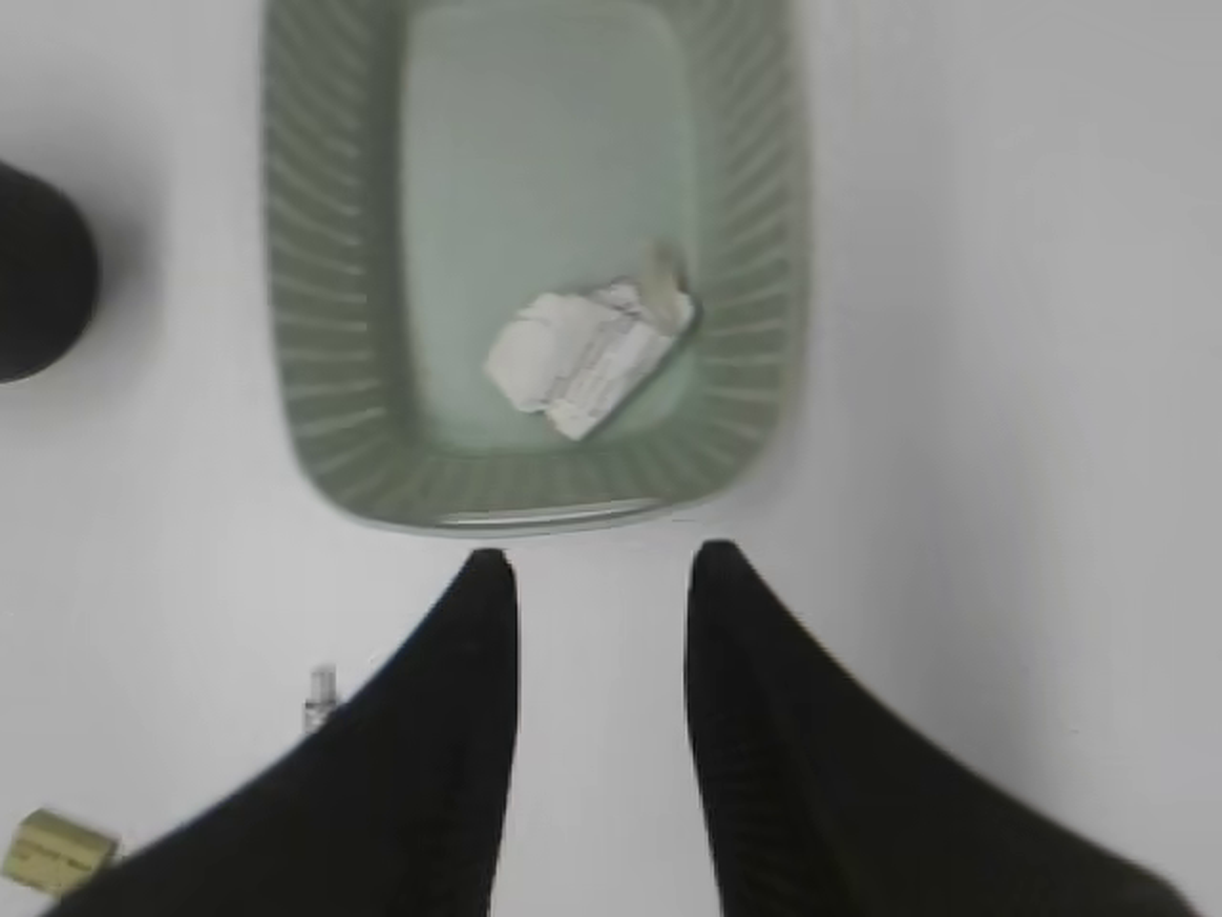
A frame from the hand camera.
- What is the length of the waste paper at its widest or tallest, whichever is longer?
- 0.079 metres
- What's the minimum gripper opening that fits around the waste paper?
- 0.046 metres
